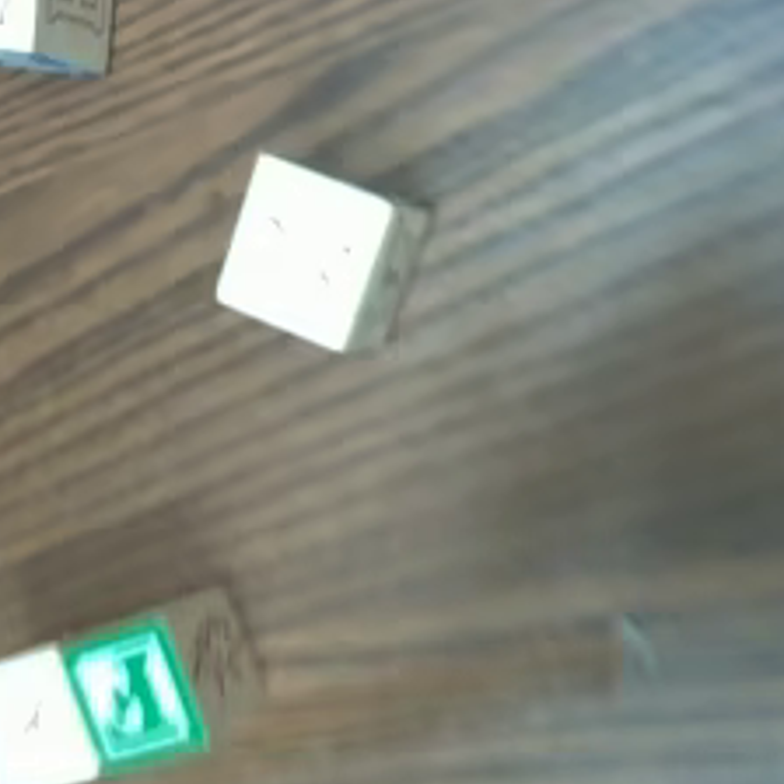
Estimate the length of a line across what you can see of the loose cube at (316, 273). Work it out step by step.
Physical size ≈ 3.1 cm
Endpoints: (295, 334), (348, 182)
Size in pixels = sqrt((348 - 295)^2 + (334 - 182)^2) = 161 px
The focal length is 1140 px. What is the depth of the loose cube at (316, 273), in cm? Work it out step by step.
Distance = focal length * physical size / size in pixels = 1140 * 3.1 / 161 = 22.0 cm
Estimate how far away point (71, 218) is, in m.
0.270
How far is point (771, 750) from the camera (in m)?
0.238
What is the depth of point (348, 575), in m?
0.262
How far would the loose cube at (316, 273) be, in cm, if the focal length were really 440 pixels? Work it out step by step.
Distance = focal length * physical size / size in pixels = 440 * 3.1 / 161 = 8.5 cm
